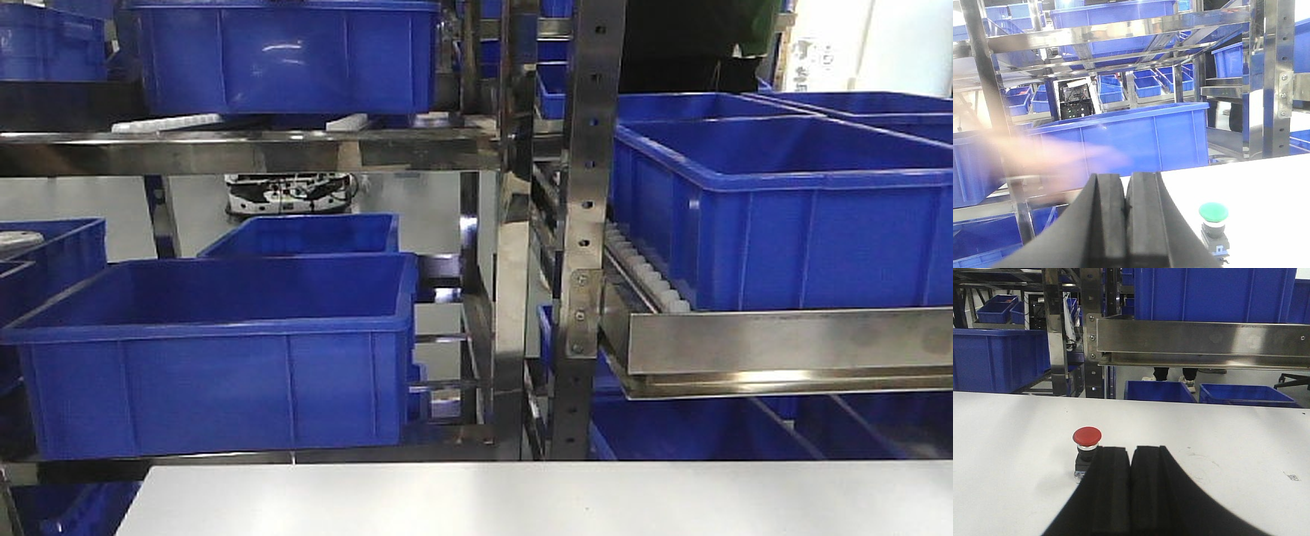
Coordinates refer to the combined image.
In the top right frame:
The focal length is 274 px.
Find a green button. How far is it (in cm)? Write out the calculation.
Pixel: (1213, 214)
Edges: (1199, 212), (1228, 212)
Size in the image = 1228 - 1199 = 29 px
Actual size ≈ 3.6 cm
Distance = focal length · actual size / size in the image = 274 · 3.6 / 29 = 34.0 cm
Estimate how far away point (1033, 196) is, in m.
0.714
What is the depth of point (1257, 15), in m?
0.651
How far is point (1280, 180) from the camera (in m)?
0.534
